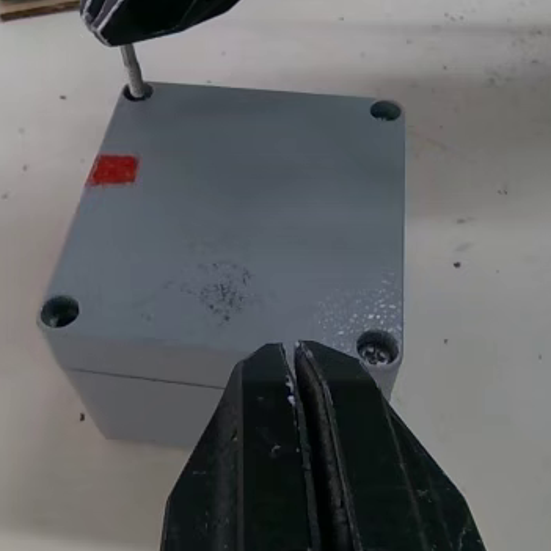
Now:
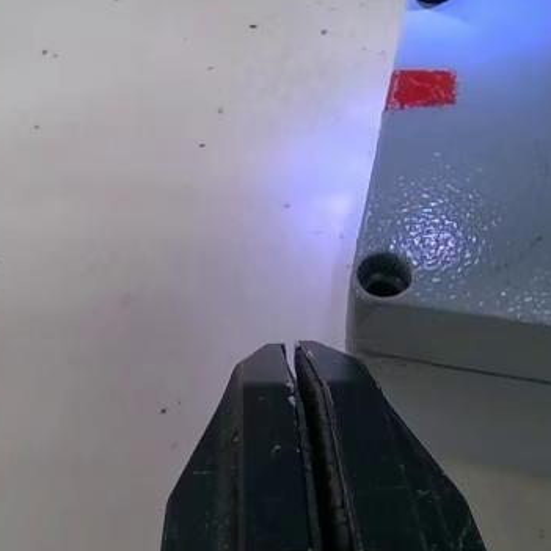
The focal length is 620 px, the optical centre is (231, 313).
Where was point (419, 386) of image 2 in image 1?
[108, 391]
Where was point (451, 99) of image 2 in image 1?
[132, 179]
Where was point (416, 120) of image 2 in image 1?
[105, 194]
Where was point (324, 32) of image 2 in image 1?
hidden
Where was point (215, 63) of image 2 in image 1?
[20, 124]
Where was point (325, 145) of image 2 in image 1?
hidden
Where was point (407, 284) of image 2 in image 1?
[74, 318]
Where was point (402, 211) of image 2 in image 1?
[83, 265]
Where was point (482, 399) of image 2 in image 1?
[155, 399]
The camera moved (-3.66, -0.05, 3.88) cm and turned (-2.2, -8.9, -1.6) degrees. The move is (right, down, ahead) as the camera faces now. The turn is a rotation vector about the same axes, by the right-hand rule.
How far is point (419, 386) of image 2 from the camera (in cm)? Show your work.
Match in image 1: (108, 391)
Lens distortion: small
Corrected for the turn = (108, 391) rotated by (2.2, 8.9, 1.6) degrees = (204, 364)
Shift in x = 204 - 419 = -215 px
Pixels from centre = 204 - 231 = -27 px
Depth = (focal length × move right - pixels from centre × move ahead) / shift = (620 × (-3.66) - (-27) × 3.88) / (-215) = (-2269.2 - (-104.76)) / (-215) = -2164.44 / (-215) = 10.1 cm
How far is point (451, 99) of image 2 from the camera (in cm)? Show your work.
Match in image 1: (132, 179)
Lens distortion: small
Corrected for the turn = (132, 179) rotated by (2.2, 8.9, 1.6) degrees = (233, 154)
Shift in x = 233 - 451 = -218 px
Pixels from centre = 233 - 231 = 2 px
Depth = (focal length × move right - pixels from centre × move ahead) / shift = (620 × (-3.66) - 2 × 3.88) / (-218) = (-2269.2 - 7.76) / (-218) = -2276.96 / (-218) = 10.4 cm
